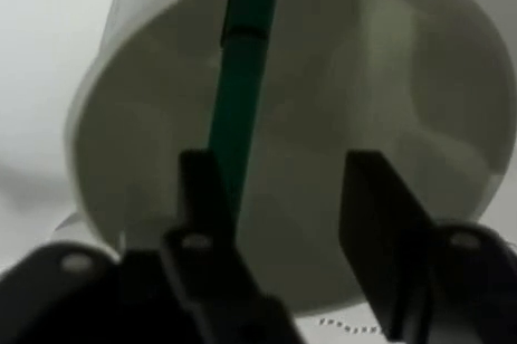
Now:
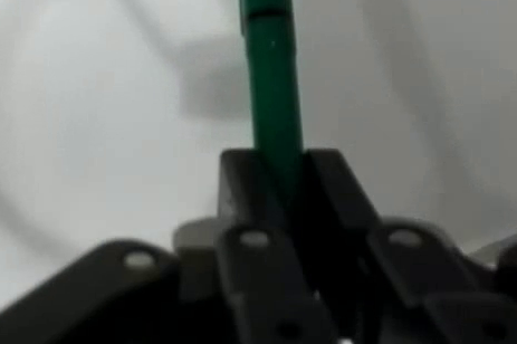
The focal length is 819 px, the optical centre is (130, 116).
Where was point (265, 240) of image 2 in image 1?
on the gripper
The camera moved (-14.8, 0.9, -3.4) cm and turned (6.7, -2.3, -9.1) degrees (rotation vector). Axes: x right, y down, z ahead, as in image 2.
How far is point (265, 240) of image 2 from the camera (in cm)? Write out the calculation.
In image 1: it moves with the camera, so can't triangulate
Depth ≈ 12.7 cm
